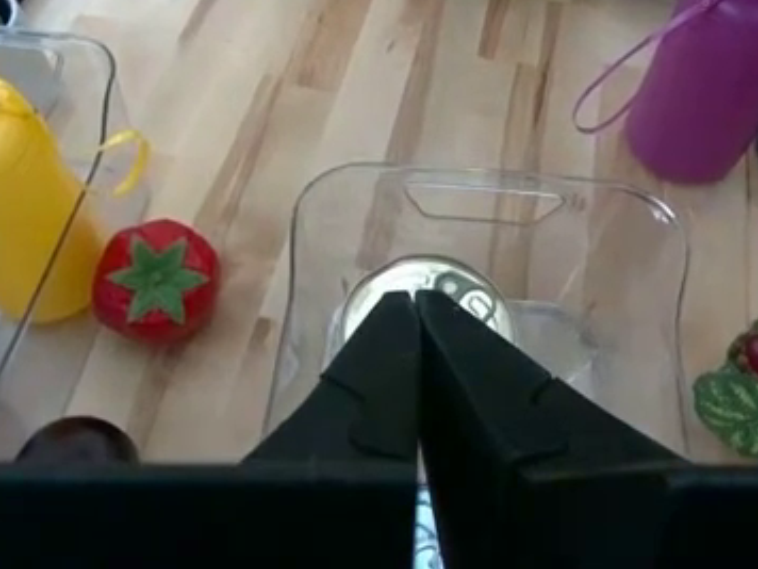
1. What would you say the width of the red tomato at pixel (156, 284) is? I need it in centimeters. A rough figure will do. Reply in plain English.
Edge to edge, the red tomato at pixel (156, 284) spans 6 centimeters.
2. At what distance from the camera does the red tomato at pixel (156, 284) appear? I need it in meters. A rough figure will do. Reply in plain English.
From the lens, the red tomato at pixel (156, 284) is about 0.34 meters away.
